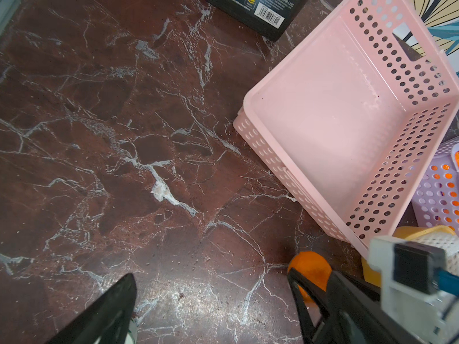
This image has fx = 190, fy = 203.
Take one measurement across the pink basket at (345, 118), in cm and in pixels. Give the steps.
Real span: about 25.3 cm
Edge pixels: (297, 45), (422, 175)
Span in the image = sqrt((422 - 297)^2 + (175 - 45)^2) = 180 px
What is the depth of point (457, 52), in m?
0.442
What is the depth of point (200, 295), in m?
0.259
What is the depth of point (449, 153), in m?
0.313
